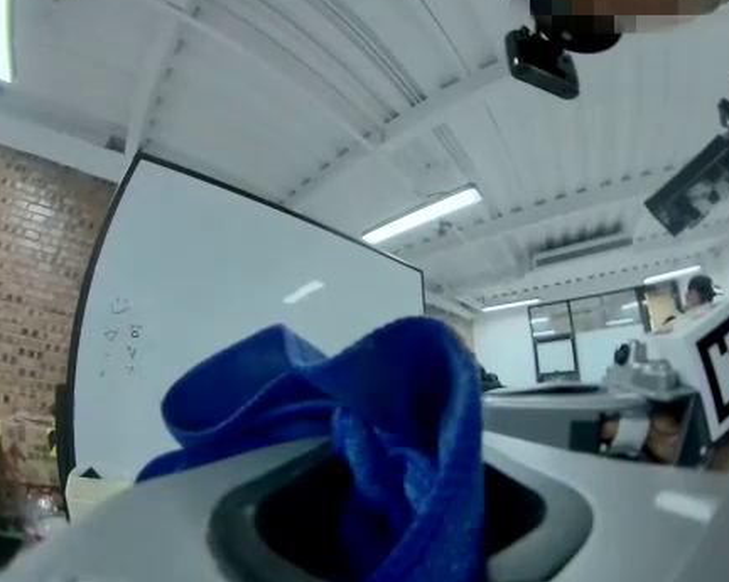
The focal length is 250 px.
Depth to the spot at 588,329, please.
393.2 cm
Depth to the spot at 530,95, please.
135.2 cm
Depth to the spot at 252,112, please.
161.3 cm
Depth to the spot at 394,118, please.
169.9 cm
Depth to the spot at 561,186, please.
210.9 cm
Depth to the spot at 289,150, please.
195.8 cm
